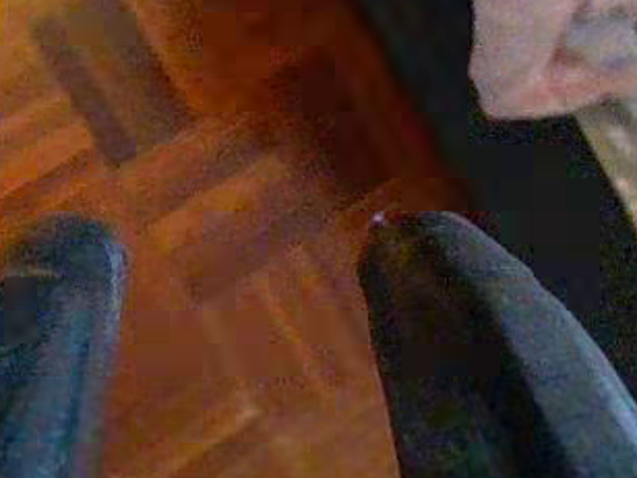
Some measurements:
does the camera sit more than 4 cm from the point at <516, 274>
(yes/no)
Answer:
Yes.
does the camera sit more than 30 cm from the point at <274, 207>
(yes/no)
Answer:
Yes.
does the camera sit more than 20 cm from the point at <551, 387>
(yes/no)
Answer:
No.
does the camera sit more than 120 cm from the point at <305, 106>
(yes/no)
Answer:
No.
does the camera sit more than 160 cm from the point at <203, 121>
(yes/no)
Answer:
No.
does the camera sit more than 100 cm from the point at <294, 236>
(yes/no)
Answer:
No.
